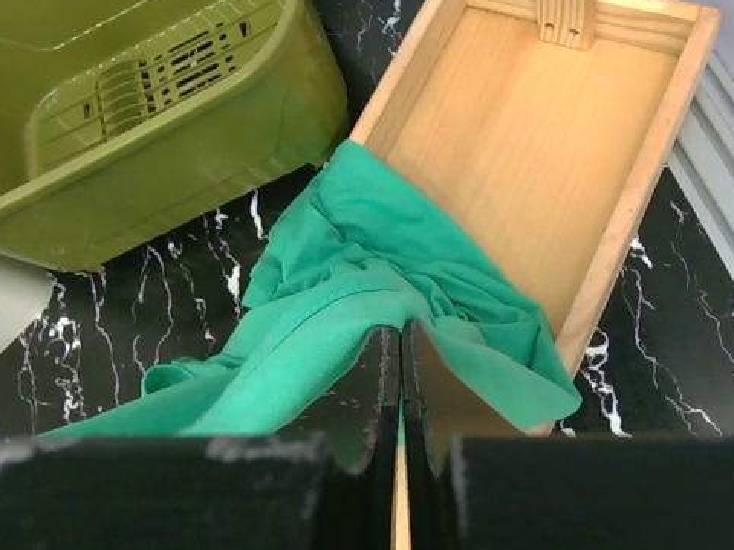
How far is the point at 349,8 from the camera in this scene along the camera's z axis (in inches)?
24.36

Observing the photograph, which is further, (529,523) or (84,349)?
(84,349)

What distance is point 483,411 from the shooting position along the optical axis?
0.088m

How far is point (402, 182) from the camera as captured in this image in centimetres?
48.7

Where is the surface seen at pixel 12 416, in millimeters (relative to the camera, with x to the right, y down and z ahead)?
(-339, 135, 599)

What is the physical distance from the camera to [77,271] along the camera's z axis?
0.593 m

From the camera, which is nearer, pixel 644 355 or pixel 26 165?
pixel 644 355

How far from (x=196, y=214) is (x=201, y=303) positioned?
0.082m

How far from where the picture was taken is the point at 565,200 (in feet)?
1.553

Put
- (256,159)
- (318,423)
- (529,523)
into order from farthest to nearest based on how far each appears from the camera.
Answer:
(256,159) > (318,423) > (529,523)

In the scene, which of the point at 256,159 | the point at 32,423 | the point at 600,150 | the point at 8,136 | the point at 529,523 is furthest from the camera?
the point at 8,136

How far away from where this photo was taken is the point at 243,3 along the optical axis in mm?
634

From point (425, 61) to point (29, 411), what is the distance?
19.62 inches

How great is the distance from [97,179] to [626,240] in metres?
0.388

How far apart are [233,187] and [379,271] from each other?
0.560ft

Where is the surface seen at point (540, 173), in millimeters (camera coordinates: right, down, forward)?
(145, -85, 488)

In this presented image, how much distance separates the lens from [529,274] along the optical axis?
0.466 meters

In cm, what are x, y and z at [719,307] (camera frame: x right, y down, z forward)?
(25.7, 2.4, 41.9)

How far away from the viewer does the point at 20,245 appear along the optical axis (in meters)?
0.508

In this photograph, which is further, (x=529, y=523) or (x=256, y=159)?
(x=256, y=159)

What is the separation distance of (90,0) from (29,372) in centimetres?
37.6

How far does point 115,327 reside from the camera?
1.937ft

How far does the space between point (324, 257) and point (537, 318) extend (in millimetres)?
167
